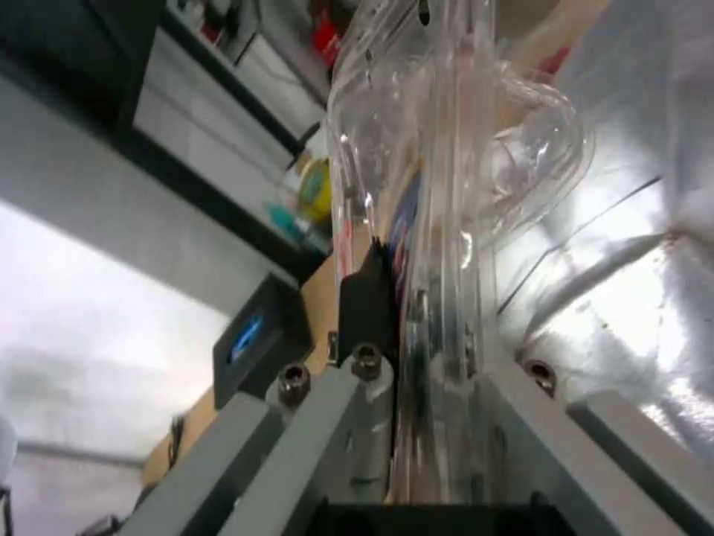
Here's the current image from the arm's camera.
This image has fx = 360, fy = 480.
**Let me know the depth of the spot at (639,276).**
roughly 39.4 centimetres

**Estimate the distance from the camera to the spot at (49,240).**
roughly 59.3 centimetres

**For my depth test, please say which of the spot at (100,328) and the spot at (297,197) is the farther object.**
the spot at (297,197)

